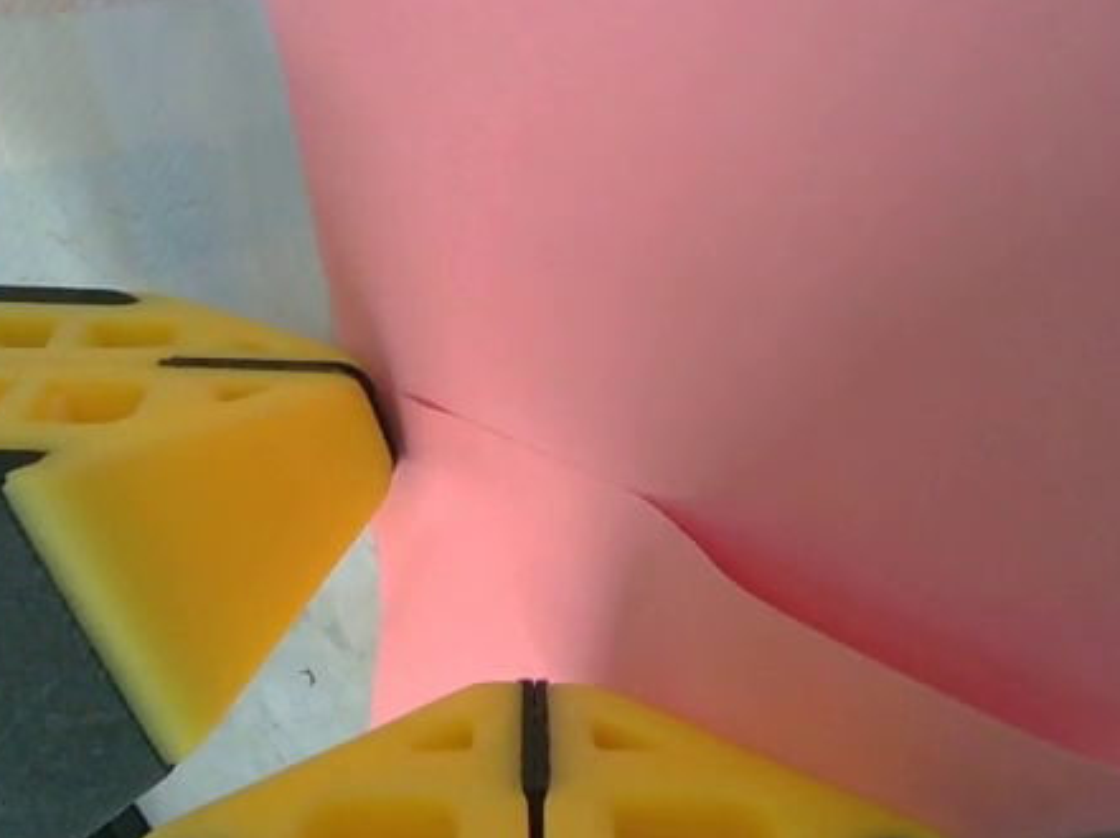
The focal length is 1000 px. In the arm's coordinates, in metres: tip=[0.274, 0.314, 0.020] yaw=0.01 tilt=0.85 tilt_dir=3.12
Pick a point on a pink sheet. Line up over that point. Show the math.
Pink sheet: pixel (824, 140)
Where the gripper would land: (610, 688)
Gap right in the image: about 0.018 m
Gap up in the image: about 0.057 m
Image right, in the arm's axes = (cos(yaw), sin(yaw)) = (cos(0.01), sin(0.01)) = (1.000, 0.010)
Image up, in the arm's axes = (-sin(yaw), cos(yaw)) = (-0.010, 1.000)
Move = gap right * image right + gap up * image up = 0.018 * (1.000, 0.010) + 0.057 * (-0.010, 1.000) = (0.017, 0.057) m
Goal = tip + move = (0.274, 0.314) + (0.017, 0.057) = (0.291, 0.371) m
Distance to move = sqrt(0.017^2 + 0.057^2) = 0.059 m
Lined up before the move (within 0.02 m)? 0.059 >= 0.02, so no
